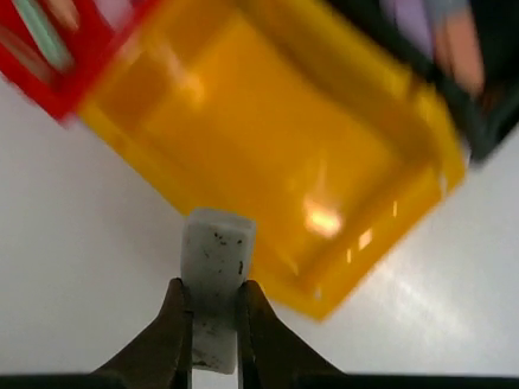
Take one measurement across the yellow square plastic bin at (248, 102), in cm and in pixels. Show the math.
Real size ≈ 17.4 cm
Edges: (157, 10), (400, 237)
Size in pixels = √((400 - 157)² + (237 - 10)²) = 333 px
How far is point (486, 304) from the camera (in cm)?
28.6
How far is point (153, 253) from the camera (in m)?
0.31
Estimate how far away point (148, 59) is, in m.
0.25
